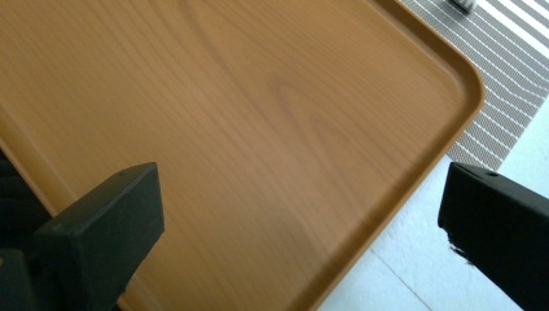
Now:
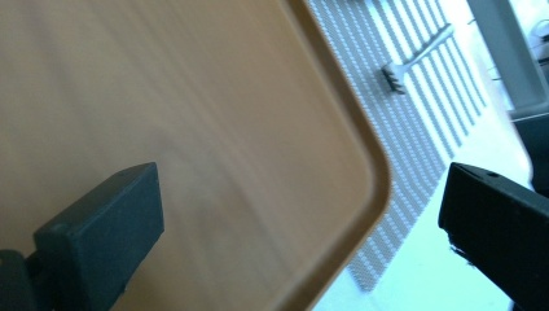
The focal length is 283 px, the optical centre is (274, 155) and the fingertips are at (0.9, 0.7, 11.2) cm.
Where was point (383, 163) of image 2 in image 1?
[472, 73]
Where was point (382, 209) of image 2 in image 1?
[476, 107]
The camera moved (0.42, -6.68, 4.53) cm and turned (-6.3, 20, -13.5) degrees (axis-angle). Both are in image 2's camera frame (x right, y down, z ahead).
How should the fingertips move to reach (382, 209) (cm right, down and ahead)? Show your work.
In image 1: (476, 107)
Lens distortion: small
With the camera's turn undone = (476, 107) rotated by (6.3, -20, 13.5) degrees = (363, 116)
Parallax in y = 116 − 209 = -93 px
Pixels from centre = 116 − 155 = -39 px
Depth = (focal length × move down − pixels from centre × move ahead) / parallax = (283 × (-6.68) − (-39) × 4.53) / (-93) = (-1890.44 − (-176.67)) / (-93) = -1713.77 / (-93) = 18.4 cm
Right of the camera = (x − centre x) × depth / focal length = (382 − 274) × 18.4 / 283 = 7.0 cm
Down from the camera = (y − centre y) × depth / focal length = (209 − 155) × 18.4 / 283 = 3.5 cm
Offset = (right, down, depth) − fingertips = (7.0, 3.5, 18.4) − (0.9, 0.7, 11.2) = (6.1, 2.8, 7.2) cm
Between the fingers? no
